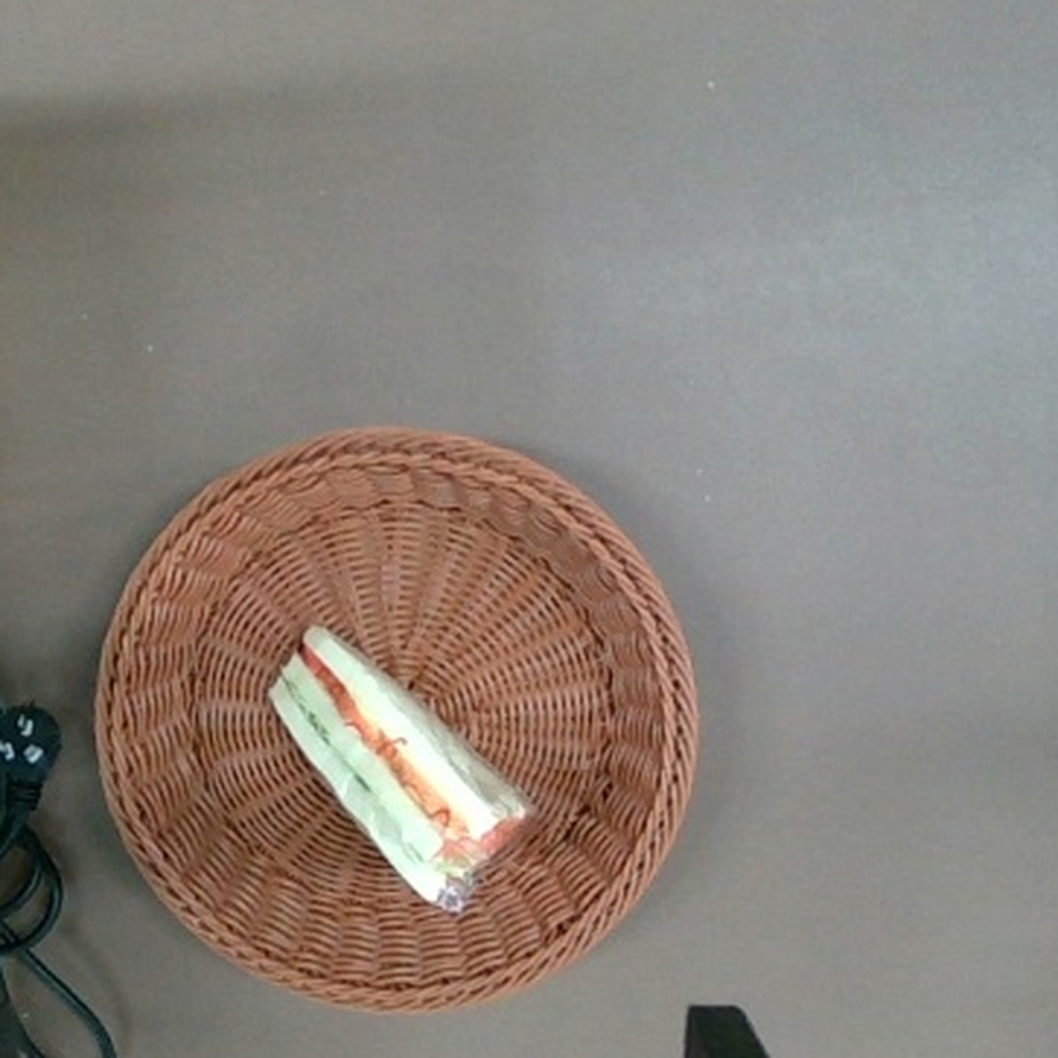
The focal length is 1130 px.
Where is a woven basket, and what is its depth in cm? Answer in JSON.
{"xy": [432, 549], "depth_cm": 56.9}
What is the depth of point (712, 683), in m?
0.597
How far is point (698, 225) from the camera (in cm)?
55.1
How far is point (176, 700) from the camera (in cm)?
58.3
